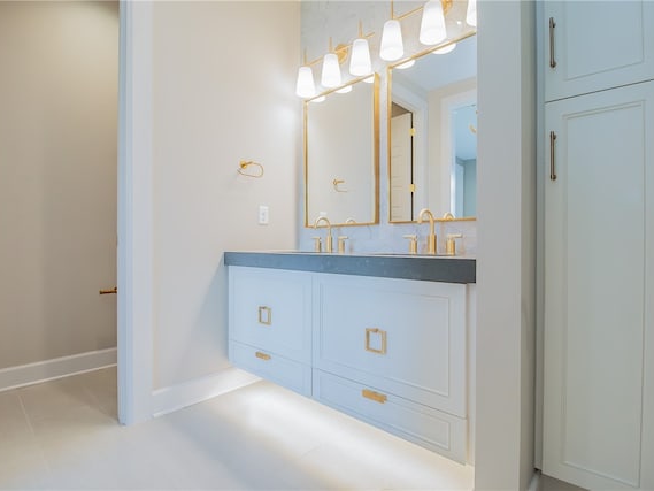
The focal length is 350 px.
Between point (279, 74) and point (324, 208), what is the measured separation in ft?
3.14

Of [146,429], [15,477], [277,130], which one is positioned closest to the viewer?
[15,477]

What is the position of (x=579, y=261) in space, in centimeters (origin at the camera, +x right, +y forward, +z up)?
(72, 96, -5)

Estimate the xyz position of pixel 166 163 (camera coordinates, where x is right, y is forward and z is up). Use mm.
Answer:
(-816, 1787, 415)

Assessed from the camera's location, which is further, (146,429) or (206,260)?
(206,260)

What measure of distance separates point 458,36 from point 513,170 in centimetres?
112

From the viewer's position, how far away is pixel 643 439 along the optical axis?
0.88m

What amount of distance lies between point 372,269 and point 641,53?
3.17 ft

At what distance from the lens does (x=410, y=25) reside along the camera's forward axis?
1862 mm

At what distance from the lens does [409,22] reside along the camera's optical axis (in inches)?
73.5

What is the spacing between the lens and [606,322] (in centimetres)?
92

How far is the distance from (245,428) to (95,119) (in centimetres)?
229

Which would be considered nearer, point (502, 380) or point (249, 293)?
point (502, 380)

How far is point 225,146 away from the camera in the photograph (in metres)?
2.03

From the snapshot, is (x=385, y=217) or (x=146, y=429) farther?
(x=385, y=217)

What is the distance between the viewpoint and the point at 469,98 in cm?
163

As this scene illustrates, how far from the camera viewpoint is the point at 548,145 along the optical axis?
1.01m

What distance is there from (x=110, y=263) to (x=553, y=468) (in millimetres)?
2776

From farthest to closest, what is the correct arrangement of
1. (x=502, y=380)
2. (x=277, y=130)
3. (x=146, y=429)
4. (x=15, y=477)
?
(x=277, y=130), (x=146, y=429), (x=15, y=477), (x=502, y=380)

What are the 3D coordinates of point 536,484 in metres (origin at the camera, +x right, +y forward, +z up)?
(0.62, 1.00, -0.71)

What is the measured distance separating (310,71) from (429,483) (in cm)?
231

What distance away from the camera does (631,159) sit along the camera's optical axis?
889mm

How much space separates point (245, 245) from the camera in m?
2.13
